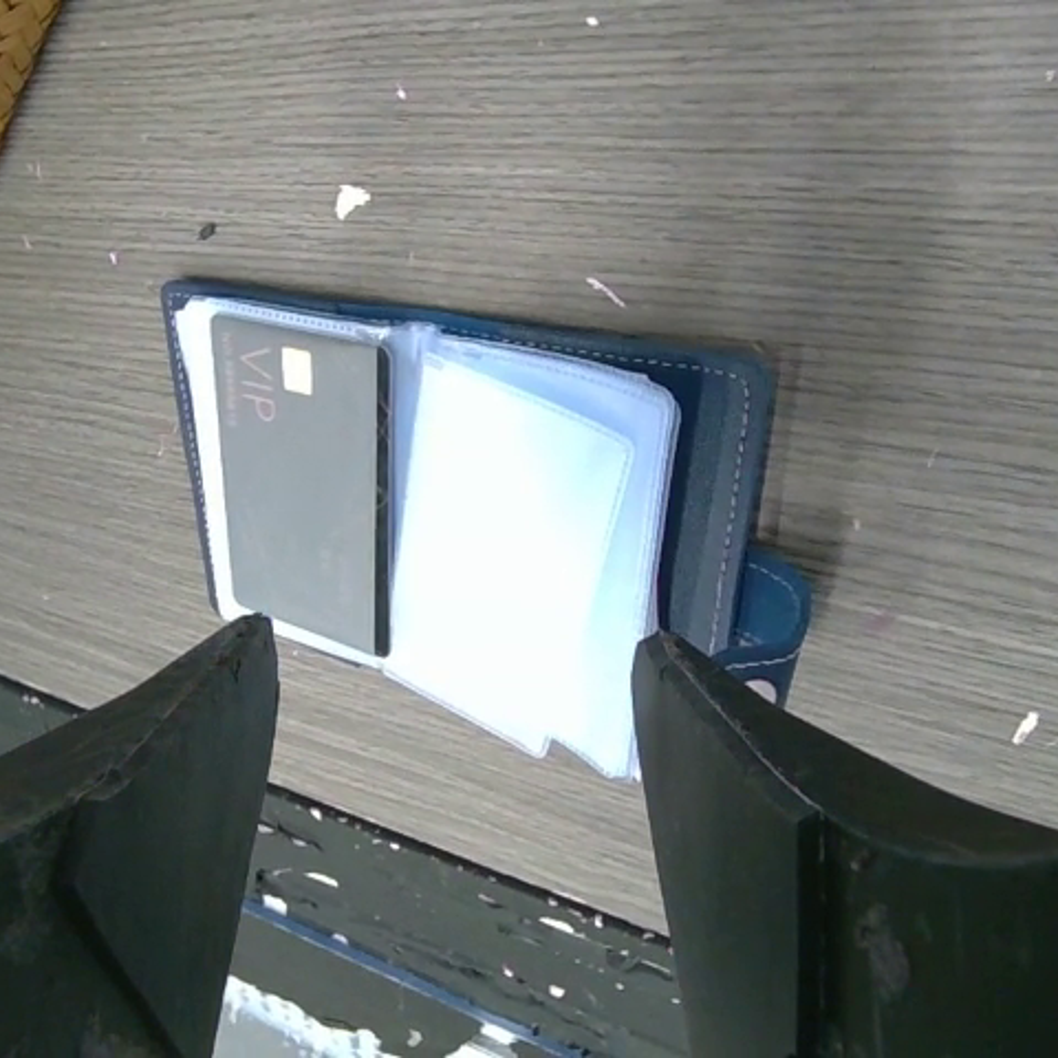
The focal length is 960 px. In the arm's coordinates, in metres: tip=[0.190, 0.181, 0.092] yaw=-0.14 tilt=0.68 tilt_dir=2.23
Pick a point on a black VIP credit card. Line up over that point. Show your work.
Black VIP credit card: pixel (300, 380)
Going straight down, the gripper lands at: (605, 508)
Error right in the picture ≈ -0.083 m
Error up in the picture ≈ 0.014 m
Picture right, in the arm's axes = (cos(yaw), sin(yaw)) = (cos(-0.14), sin(-0.14)) = (0.990, -0.140)
Picture up, in the arm's axes = (-sin(yaw), cos(yaw)) = (0.140, 0.990)
Move = error right * picture right + error up * picture up = -0.083 * (0.990, -0.140) + 0.014 * (0.140, 0.990) = (-0.080, 0.025) m
New position = tip + move = (0.190, 0.181) + (-0.080, 0.025) = (0.110, 0.206) m
Length of the move = sqrt((-0.080)^2 + 0.025^2) = 0.084 m
Lined up before moving (within 0.02 m)? 0.084 >= 0.02, so no
